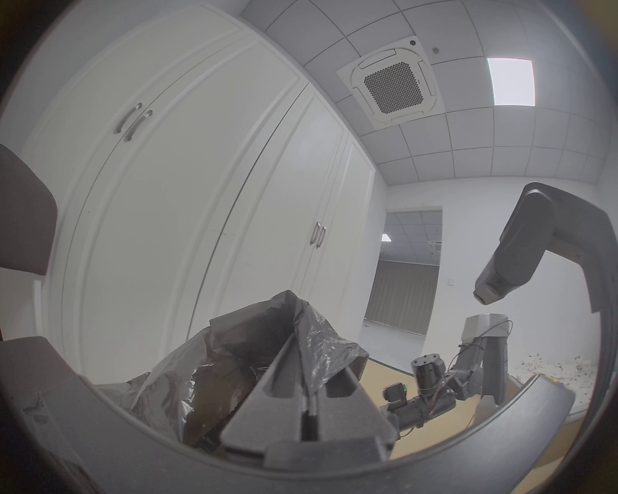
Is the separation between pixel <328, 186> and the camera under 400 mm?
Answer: No.
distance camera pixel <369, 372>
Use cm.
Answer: 160.1 cm.
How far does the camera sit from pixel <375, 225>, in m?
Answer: It's 2.470 m away.
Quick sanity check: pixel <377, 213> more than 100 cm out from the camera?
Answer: Yes.
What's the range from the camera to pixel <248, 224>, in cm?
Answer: 53.5 cm or so.
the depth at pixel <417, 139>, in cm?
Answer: Approximately 165.0 cm.
